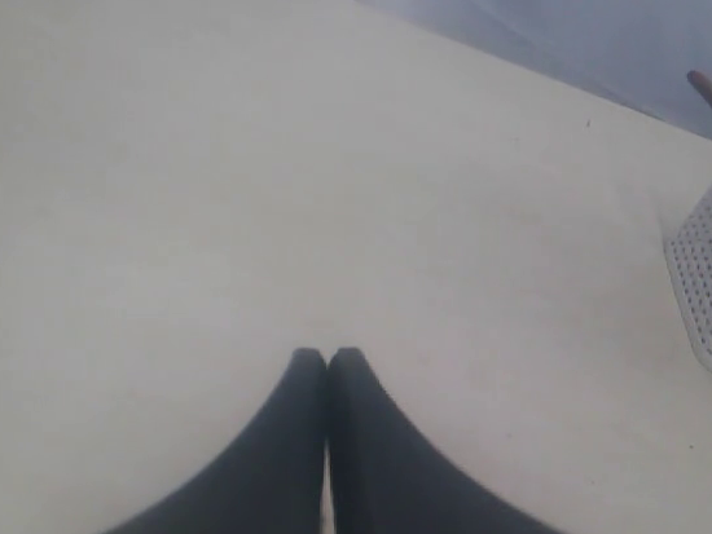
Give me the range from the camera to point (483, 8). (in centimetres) 69.1 cm
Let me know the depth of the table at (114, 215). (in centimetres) 32.6 cm
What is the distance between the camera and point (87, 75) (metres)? 0.402 m
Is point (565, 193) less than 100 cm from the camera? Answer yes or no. yes
